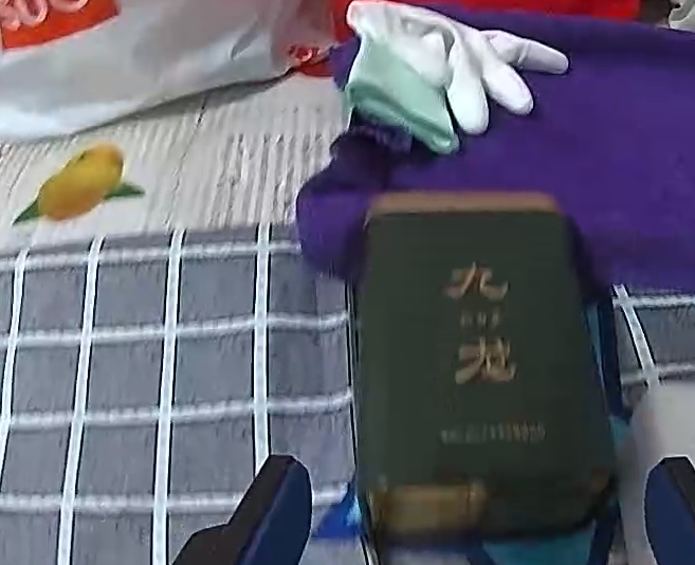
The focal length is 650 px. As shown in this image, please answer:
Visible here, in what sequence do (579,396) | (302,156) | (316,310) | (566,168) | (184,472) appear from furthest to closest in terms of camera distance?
1. (302,156)
2. (566,168)
3. (316,310)
4. (184,472)
5. (579,396)

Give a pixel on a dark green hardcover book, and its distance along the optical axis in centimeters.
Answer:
(478,362), 20.0 centimeters

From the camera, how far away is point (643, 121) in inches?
14.62

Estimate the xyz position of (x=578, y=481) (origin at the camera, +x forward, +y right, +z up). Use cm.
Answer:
(17.9, 6.7, -6.0)

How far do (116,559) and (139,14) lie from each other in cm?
27.9

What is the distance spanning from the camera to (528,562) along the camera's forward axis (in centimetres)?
21.4

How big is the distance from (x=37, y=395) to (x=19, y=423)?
0.053ft

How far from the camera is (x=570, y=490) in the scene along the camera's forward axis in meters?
0.18

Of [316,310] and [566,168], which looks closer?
[316,310]

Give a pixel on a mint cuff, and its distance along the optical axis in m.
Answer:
[401,85], 0.346 m

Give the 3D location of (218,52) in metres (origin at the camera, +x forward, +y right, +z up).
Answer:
(0.384, -0.085, 0.142)

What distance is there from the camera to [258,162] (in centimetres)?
37.5

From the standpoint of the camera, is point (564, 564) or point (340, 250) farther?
point (340, 250)

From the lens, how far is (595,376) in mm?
195

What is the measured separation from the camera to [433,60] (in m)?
0.35

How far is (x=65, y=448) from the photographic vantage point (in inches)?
10.25

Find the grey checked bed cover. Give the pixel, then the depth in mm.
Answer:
[87, 393], 274 mm

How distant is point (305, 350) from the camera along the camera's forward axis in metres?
0.28

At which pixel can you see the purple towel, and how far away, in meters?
(658, 161), 0.345 meters

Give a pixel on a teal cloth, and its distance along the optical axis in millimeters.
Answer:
(553, 563), 212 millimeters

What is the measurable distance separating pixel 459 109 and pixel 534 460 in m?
0.24

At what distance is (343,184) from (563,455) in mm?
149
